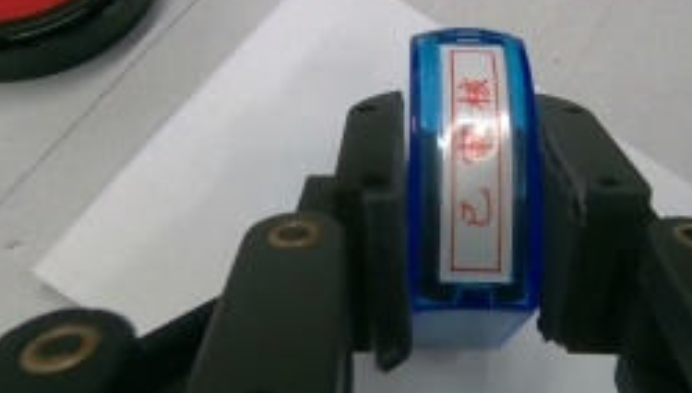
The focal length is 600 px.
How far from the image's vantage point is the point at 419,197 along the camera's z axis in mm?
87

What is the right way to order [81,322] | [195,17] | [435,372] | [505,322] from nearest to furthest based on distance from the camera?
1. [81,322]
2. [505,322]
3. [435,372]
4. [195,17]

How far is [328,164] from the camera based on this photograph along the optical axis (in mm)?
144

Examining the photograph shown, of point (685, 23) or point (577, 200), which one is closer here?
point (577, 200)

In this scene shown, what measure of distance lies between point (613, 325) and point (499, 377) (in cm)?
5.1

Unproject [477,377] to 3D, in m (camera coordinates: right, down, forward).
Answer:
(0.029, 0.040, 0.129)

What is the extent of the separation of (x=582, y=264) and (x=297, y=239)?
0.125ft

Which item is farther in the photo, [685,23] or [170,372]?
[685,23]

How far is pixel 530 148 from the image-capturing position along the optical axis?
0.280 feet

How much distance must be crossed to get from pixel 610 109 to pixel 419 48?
3.45 inches

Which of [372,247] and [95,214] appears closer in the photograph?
[372,247]

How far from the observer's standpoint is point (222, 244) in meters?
0.135

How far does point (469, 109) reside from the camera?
8.4 cm

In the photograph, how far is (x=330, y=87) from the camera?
0.151m

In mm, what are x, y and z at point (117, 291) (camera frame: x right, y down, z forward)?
(-46, 20, 130)

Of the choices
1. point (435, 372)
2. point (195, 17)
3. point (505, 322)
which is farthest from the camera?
point (195, 17)

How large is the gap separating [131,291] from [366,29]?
0.085 metres

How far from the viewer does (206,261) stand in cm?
13.4

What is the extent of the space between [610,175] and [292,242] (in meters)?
0.044

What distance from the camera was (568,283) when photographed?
0.262 ft

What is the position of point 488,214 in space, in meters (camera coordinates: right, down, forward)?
(0.021, 0.003, 0.085)

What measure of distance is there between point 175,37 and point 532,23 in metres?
0.094

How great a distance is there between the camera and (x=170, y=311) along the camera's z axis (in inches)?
5.10
